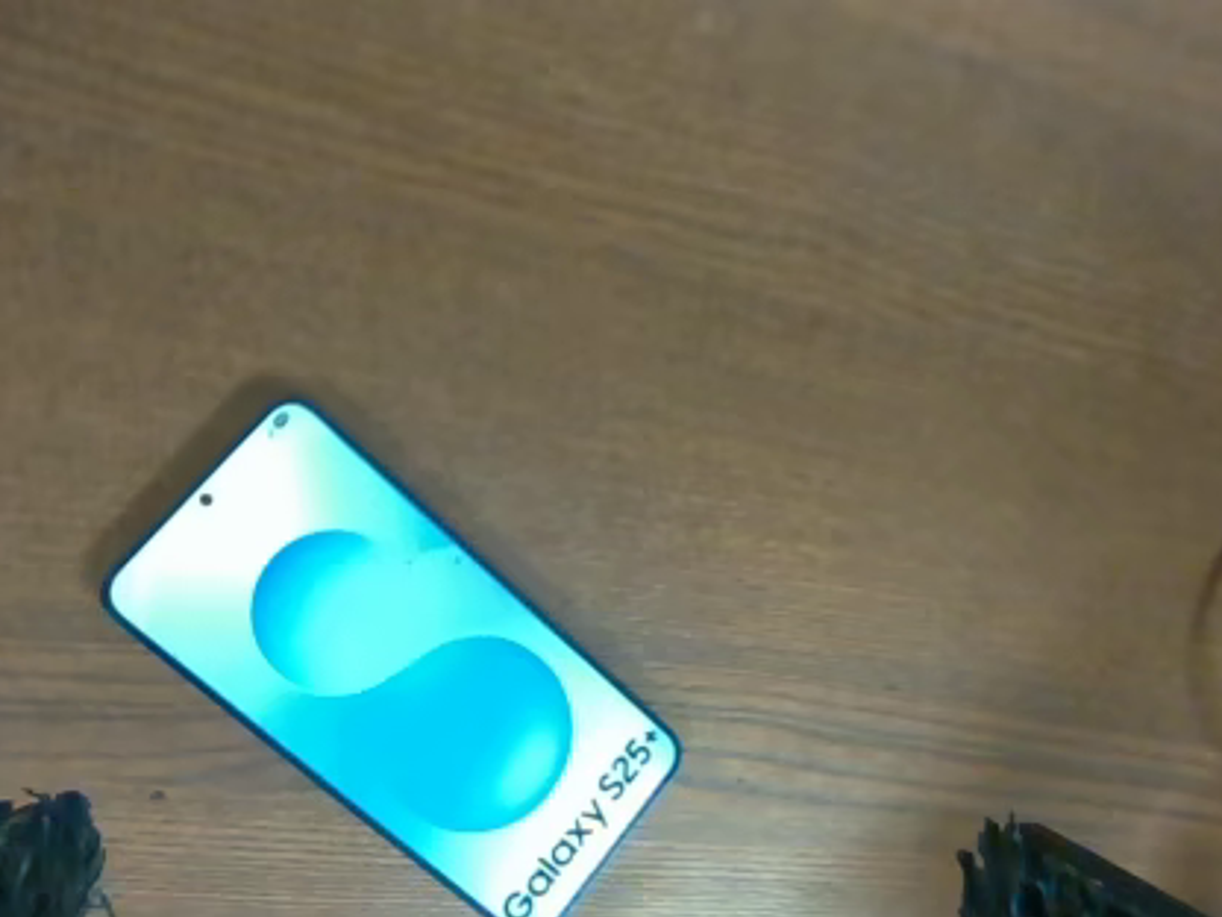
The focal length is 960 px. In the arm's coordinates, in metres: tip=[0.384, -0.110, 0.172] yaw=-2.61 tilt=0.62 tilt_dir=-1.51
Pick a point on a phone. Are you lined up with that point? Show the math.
Phone: pixel (304, 592)
Where the gripper would land if it went straight down: (349, 703)
Offset right in the picture ≈ -0.013 m
Offset up in the picture ≈ 0.030 m
Picture right, in the arm's axes = (cos(yaw), sin(yaw)) = (cos(-2.61), sin(-2.61)) = (-0.862, -0.507)
Picture up, in the arm's axes = (-sin(yaw), cos(yaw)) = (0.507, -0.862)
Move = offset right · picture right + offset up · picture up = -0.013 · (-0.862, -0.507) + 0.030 · (0.507, -0.862) = (0.026, -0.019) m
Target = tip + move = (0.384, -0.110) + (0.026, -0.019) = (0.410, -0.129) m
Distance to move = √(0.026² + (-0.019)²) = 0.032 m
Lined up (within 0.02 m)? 0.032 ≥ 0.02, so no
